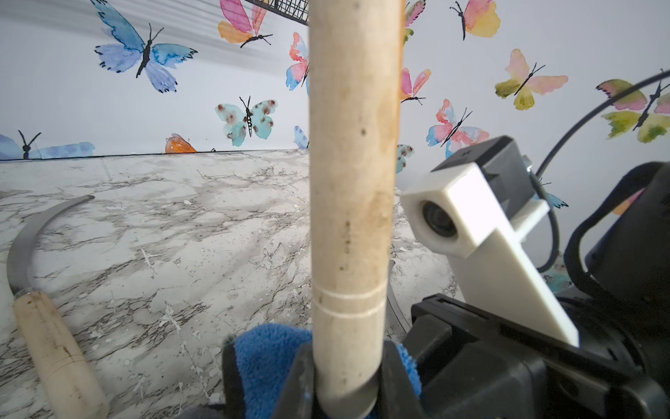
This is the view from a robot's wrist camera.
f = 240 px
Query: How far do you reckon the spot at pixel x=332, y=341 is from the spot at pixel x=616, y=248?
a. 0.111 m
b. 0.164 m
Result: b. 0.164 m
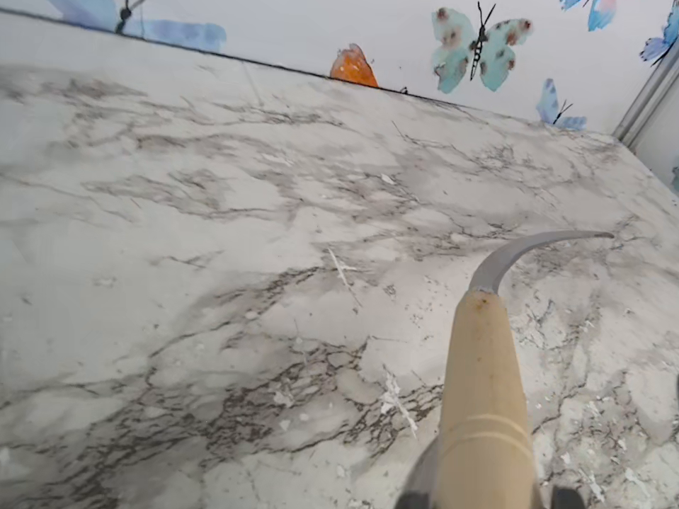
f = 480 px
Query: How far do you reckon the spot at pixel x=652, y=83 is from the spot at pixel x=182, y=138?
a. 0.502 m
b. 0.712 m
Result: b. 0.712 m
